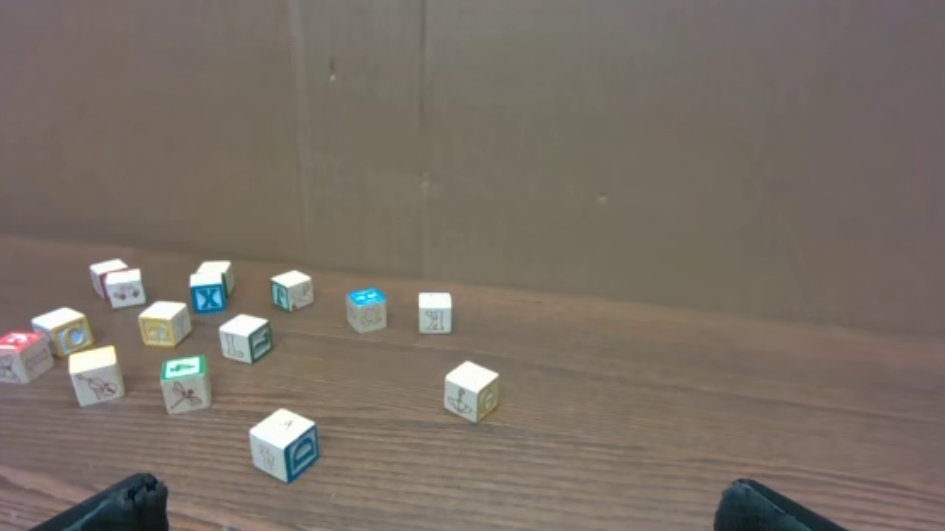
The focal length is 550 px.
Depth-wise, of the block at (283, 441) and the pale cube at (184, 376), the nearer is the block.
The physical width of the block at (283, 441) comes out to 0.044 metres.
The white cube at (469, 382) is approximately 0.043 metres in width.
